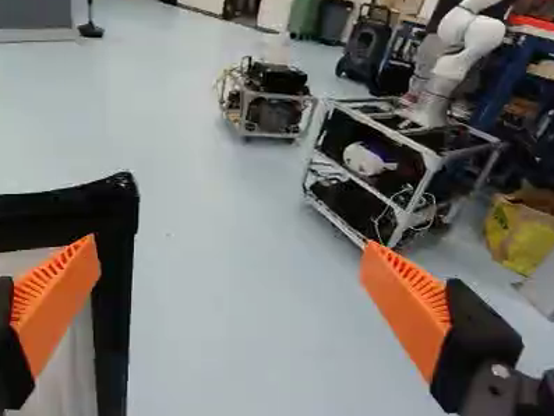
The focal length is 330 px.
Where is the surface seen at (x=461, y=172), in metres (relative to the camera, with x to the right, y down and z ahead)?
(0.850, -0.172, 1.656)

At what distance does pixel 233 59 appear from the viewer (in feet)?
13.339

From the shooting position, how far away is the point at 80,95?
2185 mm

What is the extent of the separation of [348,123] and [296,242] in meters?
0.589

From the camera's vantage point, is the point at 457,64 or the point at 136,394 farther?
the point at 457,64

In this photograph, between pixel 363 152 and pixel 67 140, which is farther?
pixel 67 140

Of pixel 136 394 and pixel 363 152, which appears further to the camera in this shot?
pixel 363 152

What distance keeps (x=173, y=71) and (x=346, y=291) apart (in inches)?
107.73

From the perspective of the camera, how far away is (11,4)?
2.639 meters

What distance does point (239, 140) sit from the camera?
2.211 m

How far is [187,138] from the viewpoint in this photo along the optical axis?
205.2 centimetres

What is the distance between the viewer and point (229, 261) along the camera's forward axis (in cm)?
130.0

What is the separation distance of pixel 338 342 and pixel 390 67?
13.717ft

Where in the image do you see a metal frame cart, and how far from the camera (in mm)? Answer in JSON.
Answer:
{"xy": [402, 165], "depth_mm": 1442}

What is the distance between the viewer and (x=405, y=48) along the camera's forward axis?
4.307 meters

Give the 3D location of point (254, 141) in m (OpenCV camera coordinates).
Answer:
(-0.151, -0.453, 2.247)

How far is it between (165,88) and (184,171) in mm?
1325

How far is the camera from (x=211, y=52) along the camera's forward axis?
13.575 ft
